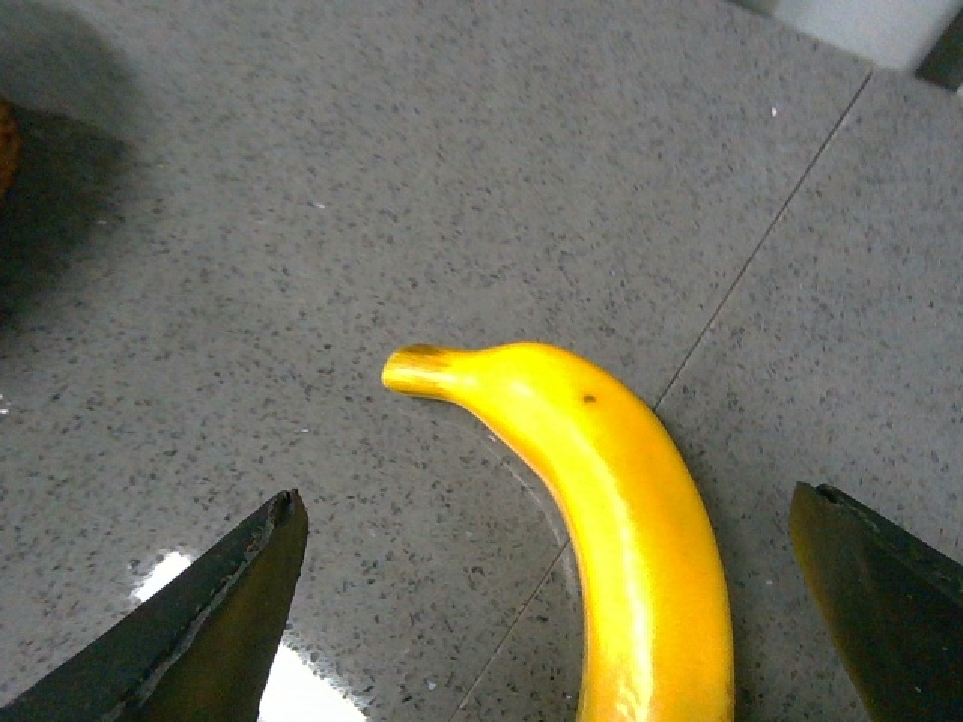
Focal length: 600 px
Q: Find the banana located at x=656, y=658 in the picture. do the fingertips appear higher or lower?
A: The fingertips are higher in the picture.
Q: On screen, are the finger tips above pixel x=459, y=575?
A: Yes.
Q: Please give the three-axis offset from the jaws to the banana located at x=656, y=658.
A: The banana located at x=656, y=658 is 3.3 centimetres to the right, 5.9 centimetres down and 1.1 centimetres forward.
